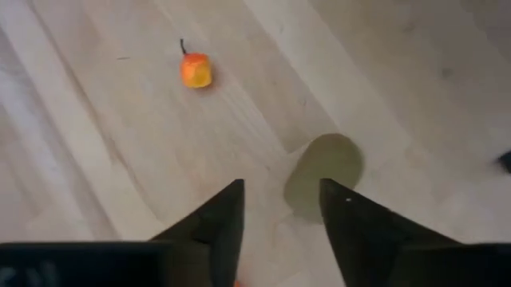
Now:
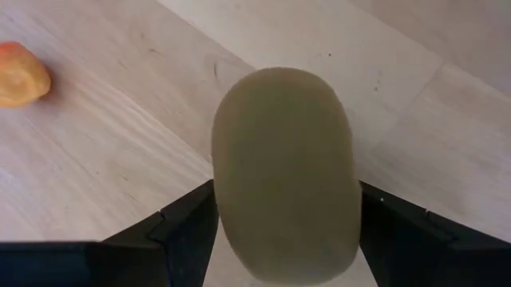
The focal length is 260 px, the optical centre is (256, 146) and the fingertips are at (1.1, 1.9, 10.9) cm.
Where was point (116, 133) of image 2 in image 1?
[238, 118]
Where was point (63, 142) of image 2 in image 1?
[204, 113]
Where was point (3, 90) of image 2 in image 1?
[195, 78]
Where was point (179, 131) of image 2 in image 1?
[274, 129]
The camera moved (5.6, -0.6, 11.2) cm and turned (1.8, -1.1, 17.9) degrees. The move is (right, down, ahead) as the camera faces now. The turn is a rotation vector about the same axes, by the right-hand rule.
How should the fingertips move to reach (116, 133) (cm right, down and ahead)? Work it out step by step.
Match in image 1: (238, 118)
Lens distortion: small
With the camera's turn undone = (238, 118) rotated by (-1.8, 1.1, -17.9) degrees = (237, 132)
Disparity in x = 237 − 116 = 121 px
Pixels from centre = 237 − 256 = -19 px
Depth = (focal length × move right − pixels from centre × move ahead) ÷ disparity = (260 × 5.6 − (-19) × 11.2) ÷ 121 = (1456 − (-212.8)) ÷ 121 = 1668.8 ÷ 121 = 13.8 cm
Right of the camera = (x − centre x) × depth ÷ focal length = (116 − 256) × 13.8 ÷ 260 = -7.4 cm
Down from the camera = (y − centre y) × depth ÷ focal length = (133 − 146) × 13.8 ÷ 260 = -0.7 cm
From the fingertips = (right, down, depth) − fingertips = (-7.4, -0.7, 13.8) − (1.1, 1.9, 10.9) = (-8.5, -2.6, 2.9) cm
If I closed now, would that point be between the fingertips? no
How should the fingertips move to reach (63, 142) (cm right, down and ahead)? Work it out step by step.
Match in image 1: (204, 113)
Lens distortion: small
With the camera's turn undone = (204, 113) rotated by (-1.8, 1.1, -17.9) degrees = (203, 138)
Disparity in x = 203 − 63 = 140 px
Pixels from centre = 203 − 256 = -53 px
Depth = (focal length × move right − pixels from centre × move ahead) ÷ disparity = (260 × 5.6 − (-53) × 11.2) ÷ 140 = (1456 − (-593.6)) ÷ 140 = 2049.6 ÷ 140 = 14.6 cm
Right of the camera ≈ -11.0 cm
Down from the camera ≈ -0.2 cm
From the fingertips = (right, down, depth) − fingertips = (-11.0, -0.2, 14.6) − (1.1, 1.9, 10.9) = (-12.1, -2.1, 3.7) cm
If I closed now, would that point be between the fingertips? no
